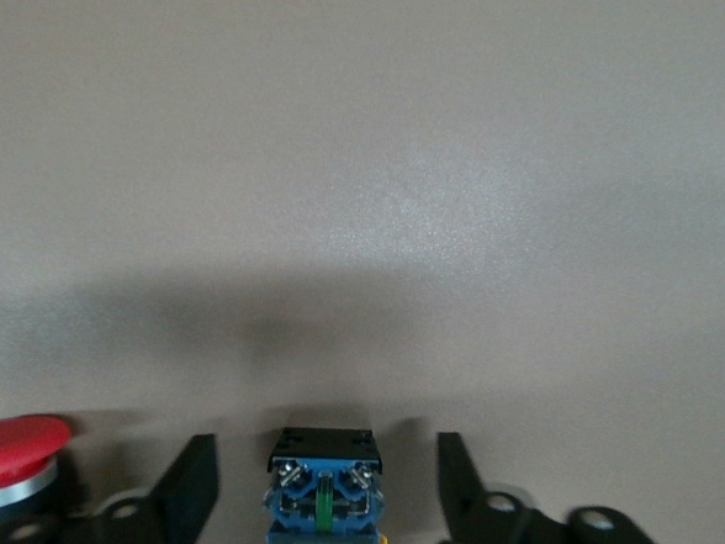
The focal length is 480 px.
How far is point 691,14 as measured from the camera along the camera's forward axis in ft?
0.569

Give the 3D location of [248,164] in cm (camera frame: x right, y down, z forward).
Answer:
(-4.0, -3.8, 16.8)

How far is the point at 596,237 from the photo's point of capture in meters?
0.173

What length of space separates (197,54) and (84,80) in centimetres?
4.0

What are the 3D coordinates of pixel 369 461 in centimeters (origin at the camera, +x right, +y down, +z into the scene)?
(0.2, 5.9, 14.8)

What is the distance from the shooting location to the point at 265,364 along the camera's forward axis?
169mm

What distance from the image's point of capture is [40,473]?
0.150m

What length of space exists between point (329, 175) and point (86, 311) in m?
0.098

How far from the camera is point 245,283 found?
168 mm

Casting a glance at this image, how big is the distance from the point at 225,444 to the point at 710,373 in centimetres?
18.0

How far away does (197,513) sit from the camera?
0.135m

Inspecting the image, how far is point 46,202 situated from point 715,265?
9.53 inches

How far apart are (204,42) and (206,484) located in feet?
0.481

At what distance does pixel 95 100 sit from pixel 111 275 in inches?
2.42

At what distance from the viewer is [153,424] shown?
6.58 inches

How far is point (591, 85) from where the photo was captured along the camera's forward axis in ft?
0.566

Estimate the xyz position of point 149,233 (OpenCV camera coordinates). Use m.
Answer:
(-0.075, -0.013, 0.166)

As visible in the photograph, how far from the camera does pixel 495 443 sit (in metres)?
0.173
